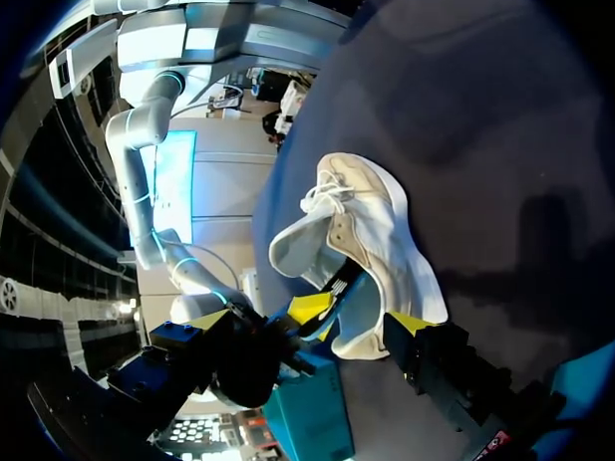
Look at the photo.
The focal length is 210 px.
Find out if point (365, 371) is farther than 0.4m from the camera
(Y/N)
N
